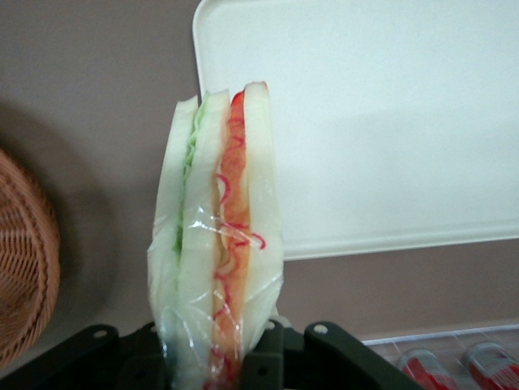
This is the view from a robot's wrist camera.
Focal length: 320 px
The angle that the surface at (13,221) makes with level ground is 2 degrees.
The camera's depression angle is 77 degrees.
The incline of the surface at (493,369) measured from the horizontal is 82 degrees.
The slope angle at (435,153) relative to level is 1 degree.
